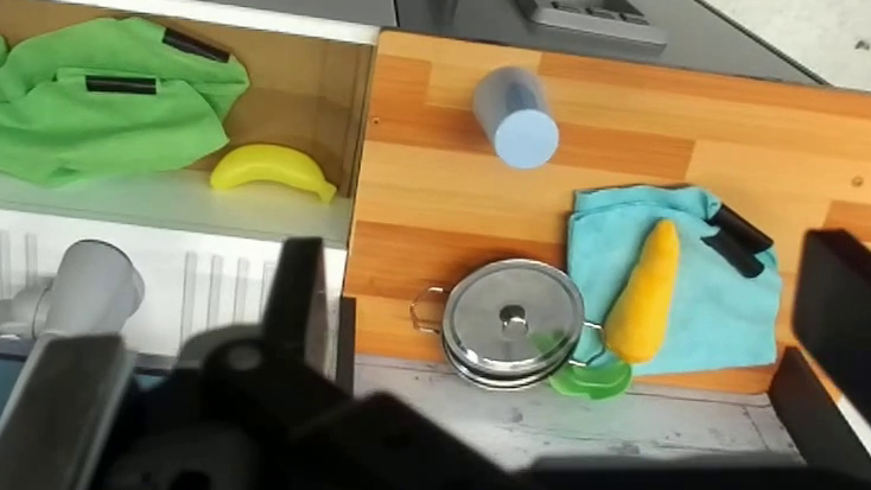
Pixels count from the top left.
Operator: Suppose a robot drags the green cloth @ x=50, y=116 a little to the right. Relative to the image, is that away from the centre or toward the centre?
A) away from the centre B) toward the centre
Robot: B
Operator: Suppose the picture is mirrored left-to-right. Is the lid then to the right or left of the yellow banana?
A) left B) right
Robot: A
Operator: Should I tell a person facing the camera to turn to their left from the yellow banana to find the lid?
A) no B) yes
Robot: B
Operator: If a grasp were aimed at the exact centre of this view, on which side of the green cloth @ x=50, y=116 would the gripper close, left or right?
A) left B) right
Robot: B
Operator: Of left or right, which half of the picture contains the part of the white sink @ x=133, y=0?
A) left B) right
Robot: A
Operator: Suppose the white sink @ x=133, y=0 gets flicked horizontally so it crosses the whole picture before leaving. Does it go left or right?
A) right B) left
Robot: A
